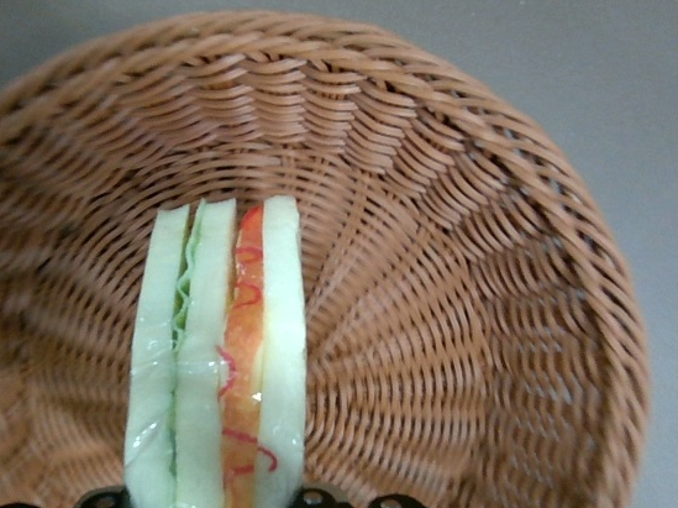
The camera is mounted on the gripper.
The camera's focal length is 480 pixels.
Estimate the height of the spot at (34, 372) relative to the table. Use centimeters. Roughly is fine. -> 2
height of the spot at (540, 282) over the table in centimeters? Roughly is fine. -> 4
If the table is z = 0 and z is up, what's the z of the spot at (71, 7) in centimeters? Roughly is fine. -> 0
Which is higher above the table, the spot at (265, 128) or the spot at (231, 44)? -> spot at (231, 44)
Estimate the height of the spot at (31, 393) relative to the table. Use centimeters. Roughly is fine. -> 2
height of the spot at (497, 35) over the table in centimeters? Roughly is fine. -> 0
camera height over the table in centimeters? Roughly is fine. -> 23
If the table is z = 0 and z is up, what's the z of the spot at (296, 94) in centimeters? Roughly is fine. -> 4
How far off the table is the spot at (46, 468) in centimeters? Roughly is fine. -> 2
